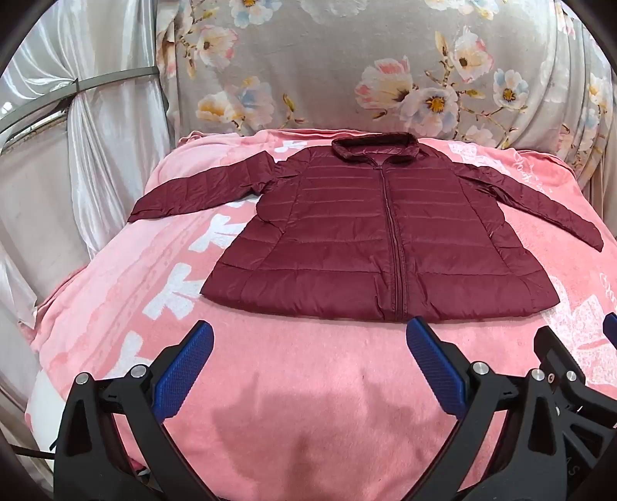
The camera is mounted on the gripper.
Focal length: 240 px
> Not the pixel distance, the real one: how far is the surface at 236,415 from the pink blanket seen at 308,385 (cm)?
Just about 8.1 cm.
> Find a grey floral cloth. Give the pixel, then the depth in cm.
347,69, 52.1 cm
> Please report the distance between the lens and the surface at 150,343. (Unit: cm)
Roughly 24.3 cm.
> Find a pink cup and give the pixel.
No pink cup in view, so I can't say.
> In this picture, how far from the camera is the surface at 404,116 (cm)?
I'd estimate 61.5 cm.
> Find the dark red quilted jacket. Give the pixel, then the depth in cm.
370,231, 34.2 cm
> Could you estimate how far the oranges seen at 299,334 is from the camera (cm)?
This photo doesn't show any oranges.
